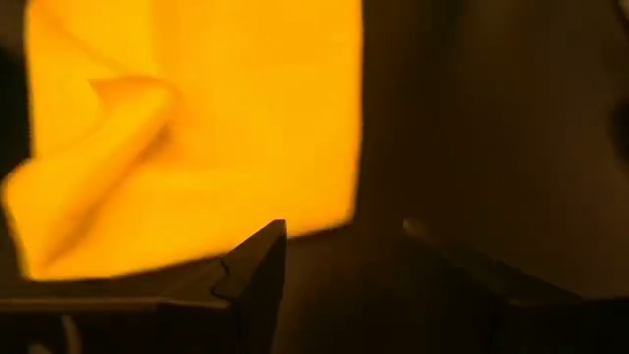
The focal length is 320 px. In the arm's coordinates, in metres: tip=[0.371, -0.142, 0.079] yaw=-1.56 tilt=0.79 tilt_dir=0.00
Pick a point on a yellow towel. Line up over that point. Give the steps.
Yellow towel: pixel (195, 92)
Going straight down, the gripper lands at: (334, 274)
Gap right in the picture: about -0.094 m
Gap up in the picture: about 0.120 m
Picture right, in the arm's axes = (cos(yaw), sin(yaw)) = (cos(-1.56), sin(-1.56)) = (0.011, -1.000)
Picture up, in the arm's axes = (-sin(yaw), cos(yaw)) = (1.000, 0.011)
Move = gap right * picture right + gap up * picture up = -0.094 * (0.011, -1.000) + 0.120 * (1.000, 0.011) = (0.119, 0.095) m
Target = tip + move = (0.371, -0.142) + (0.119, 0.095) = (0.490, -0.047) m
Length of the move = sqrt(0.119^2 + 0.095^2) = 0.152 m
Lined up to begin with (within 0.02 m)? 0.152 >= 0.02, so no
